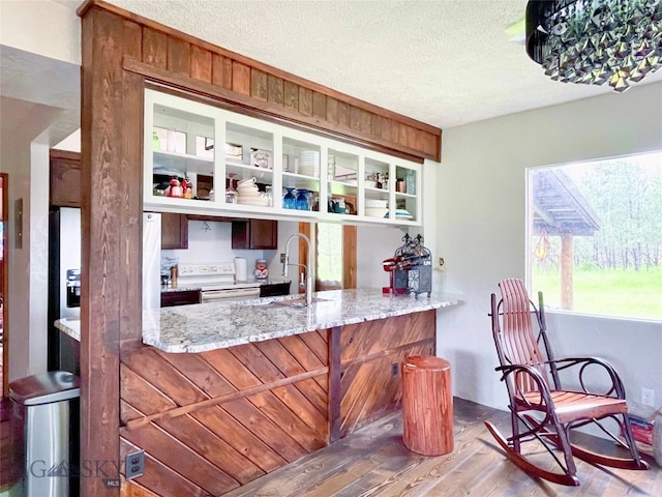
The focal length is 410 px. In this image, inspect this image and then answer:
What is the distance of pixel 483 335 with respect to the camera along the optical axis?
11.7 feet

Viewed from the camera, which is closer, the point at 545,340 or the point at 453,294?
the point at 545,340

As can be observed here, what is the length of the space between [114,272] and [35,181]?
195 cm

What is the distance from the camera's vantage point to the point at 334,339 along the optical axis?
282 centimetres

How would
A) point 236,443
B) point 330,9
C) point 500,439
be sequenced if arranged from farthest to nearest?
point 500,439, point 236,443, point 330,9

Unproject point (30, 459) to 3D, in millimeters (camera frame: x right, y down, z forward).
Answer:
(-1389, 973, 1917)

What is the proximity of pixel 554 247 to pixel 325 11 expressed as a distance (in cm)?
251

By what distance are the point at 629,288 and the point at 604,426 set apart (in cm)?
99

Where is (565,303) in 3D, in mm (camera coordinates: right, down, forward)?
(1816, 429, 3215)

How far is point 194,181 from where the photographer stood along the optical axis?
8.27 feet

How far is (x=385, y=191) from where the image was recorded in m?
3.51

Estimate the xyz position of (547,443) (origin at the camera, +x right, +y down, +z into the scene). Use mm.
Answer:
(1466, 1319, 2805)

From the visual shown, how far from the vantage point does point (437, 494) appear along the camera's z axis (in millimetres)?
2260

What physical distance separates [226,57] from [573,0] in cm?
176

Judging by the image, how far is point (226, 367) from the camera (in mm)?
2303

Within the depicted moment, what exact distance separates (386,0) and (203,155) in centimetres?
124

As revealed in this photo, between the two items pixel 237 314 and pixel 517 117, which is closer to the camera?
pixel 237 314

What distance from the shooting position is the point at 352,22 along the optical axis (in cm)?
200

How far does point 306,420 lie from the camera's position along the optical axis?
270 cm

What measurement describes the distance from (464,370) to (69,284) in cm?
353

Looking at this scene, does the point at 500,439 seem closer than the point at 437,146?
Yes

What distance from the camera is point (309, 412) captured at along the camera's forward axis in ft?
8.91

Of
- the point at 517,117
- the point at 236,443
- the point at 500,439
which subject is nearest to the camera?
the point at 236,443
